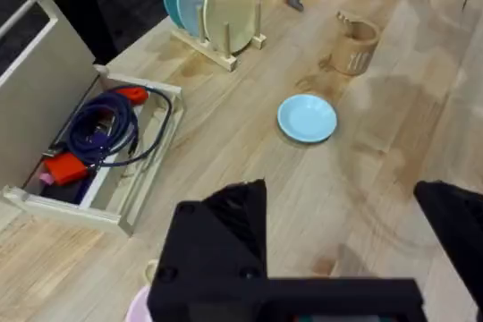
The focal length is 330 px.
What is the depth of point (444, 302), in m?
0.34
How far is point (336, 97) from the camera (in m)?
0.47
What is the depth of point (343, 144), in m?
0.43
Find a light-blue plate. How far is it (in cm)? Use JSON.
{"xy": [307, 113], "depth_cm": 44.7}
